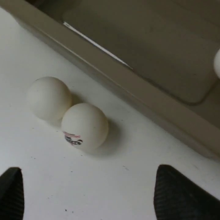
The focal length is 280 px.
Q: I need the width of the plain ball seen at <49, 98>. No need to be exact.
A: Around 39 millimeters
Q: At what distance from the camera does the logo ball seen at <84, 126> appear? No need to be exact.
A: Around 223 millimeters
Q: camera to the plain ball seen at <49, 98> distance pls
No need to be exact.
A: Around 237 millimeters
